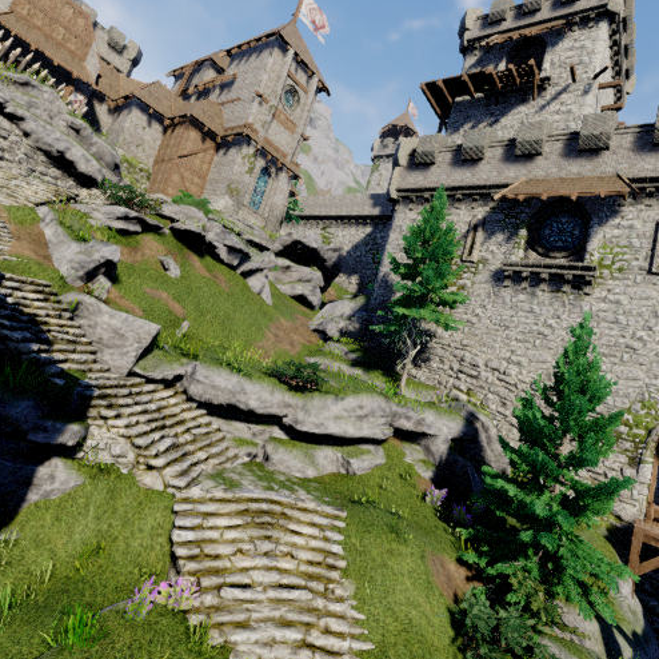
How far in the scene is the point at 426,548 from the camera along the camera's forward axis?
36.4ft

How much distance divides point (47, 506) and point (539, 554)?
38.6 feet

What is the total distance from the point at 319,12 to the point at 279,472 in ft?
145

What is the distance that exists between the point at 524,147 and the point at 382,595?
21638 millimetres

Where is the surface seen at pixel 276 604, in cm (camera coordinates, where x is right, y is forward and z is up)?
(-107, 905, -556)

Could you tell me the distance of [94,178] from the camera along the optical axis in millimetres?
22863

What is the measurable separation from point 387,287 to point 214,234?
34.3ft

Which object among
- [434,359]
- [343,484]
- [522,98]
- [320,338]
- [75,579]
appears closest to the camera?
[75,579]

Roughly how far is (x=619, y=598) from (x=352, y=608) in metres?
9.63

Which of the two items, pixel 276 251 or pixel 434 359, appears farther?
pixel 276 251

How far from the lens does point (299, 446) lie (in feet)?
46.9

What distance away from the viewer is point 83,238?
15040mm

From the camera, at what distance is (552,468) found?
36.9 feet

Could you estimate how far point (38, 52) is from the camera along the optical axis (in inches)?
1054

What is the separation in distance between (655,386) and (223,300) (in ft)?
63.1

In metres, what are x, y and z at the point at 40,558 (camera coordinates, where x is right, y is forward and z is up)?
(-5.55, 8.60, -4.36)

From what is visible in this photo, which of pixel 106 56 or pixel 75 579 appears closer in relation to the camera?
pixel 75 579

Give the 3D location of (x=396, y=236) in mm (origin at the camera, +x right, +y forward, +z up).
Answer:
(4183, 26161, 5842)

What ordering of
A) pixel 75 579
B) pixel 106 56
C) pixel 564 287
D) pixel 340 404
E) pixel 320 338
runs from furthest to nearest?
pixel 106 56 > pixel 320 338 > pixel 564 287 > pixel 340 404 > pixel 75 579

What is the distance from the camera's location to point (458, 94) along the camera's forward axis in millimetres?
32061

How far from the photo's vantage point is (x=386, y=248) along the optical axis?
26513 millimetres

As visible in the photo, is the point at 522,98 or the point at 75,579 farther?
the point at 522,98

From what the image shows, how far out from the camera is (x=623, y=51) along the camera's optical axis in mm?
30634
